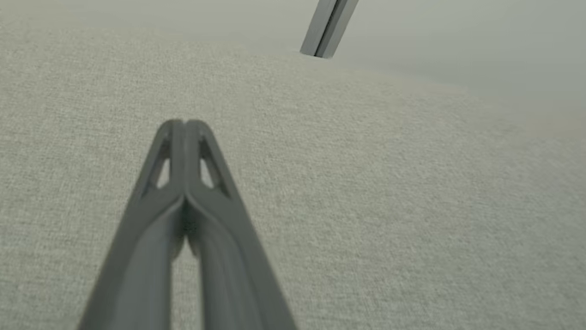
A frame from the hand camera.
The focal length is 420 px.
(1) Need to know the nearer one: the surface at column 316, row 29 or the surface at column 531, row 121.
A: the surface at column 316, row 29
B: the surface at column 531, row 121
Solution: B: the surface at column 531, row 121
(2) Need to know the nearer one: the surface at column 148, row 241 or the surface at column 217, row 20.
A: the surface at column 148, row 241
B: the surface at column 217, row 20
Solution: A: the surface at column 148, row 241
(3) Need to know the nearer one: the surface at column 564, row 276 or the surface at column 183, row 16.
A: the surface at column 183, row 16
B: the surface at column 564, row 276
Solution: B: the surface at column 564, row 276
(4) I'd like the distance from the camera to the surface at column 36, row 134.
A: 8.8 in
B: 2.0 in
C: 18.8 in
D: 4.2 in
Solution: A: 8.8 in
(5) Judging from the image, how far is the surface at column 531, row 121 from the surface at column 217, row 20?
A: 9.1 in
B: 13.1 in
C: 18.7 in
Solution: C: 18.7 in
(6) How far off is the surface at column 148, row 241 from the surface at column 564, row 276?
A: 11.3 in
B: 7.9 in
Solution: A: 11.3 in
